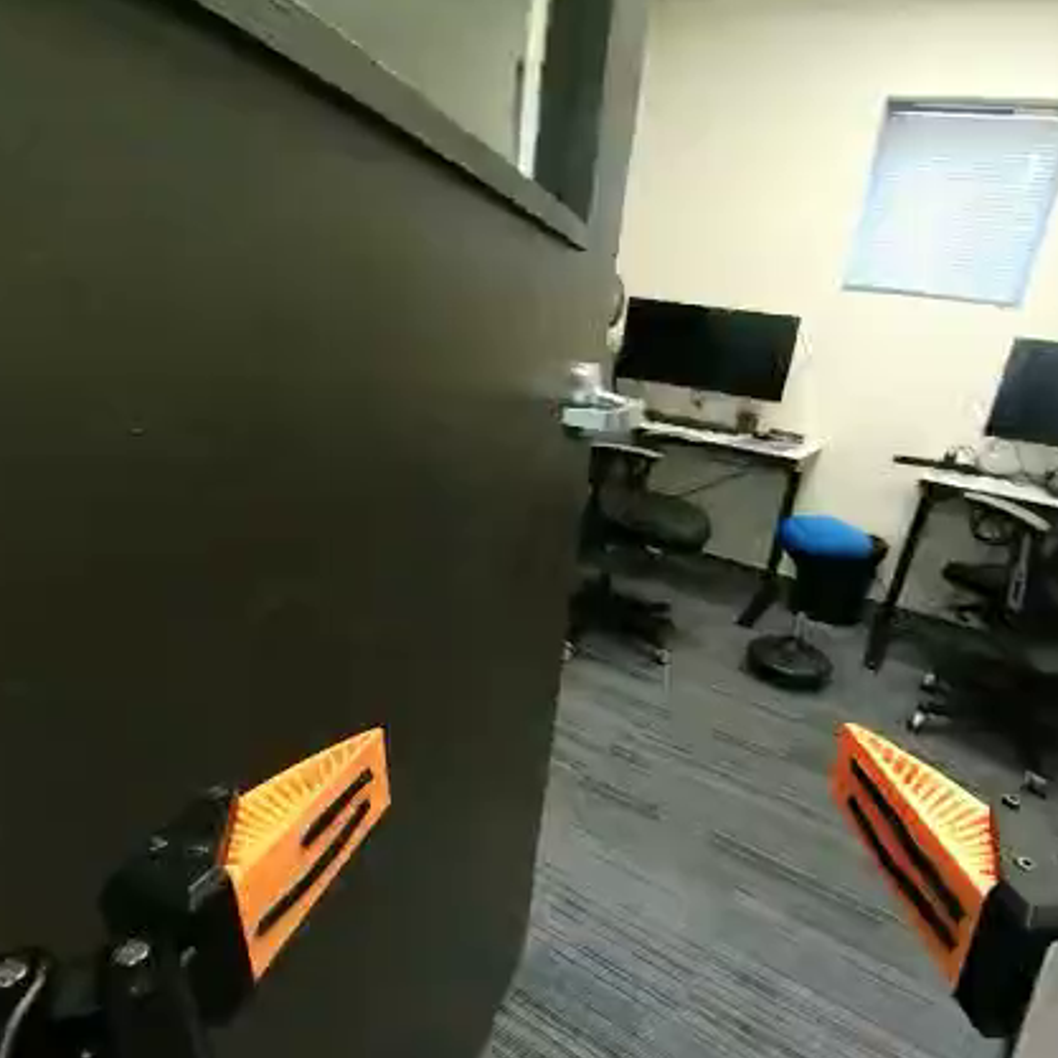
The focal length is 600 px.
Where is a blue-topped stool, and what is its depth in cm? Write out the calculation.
Pixel: (835, 556)
Endpoints: (778, 683), (841, 520)
Span in the image = sqrt((841 - 778)^2 + (683 - 520)^2) = 175 px
Actual span ≈ 62.5 cm
Depth = focal length * actual span / span in the image = 600 * 62.5 / 175 = 214.3 cm
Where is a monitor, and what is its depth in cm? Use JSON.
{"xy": [678, 341], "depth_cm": 278.8}
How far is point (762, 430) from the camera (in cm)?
295.6
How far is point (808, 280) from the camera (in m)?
2.677
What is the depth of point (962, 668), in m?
2.498
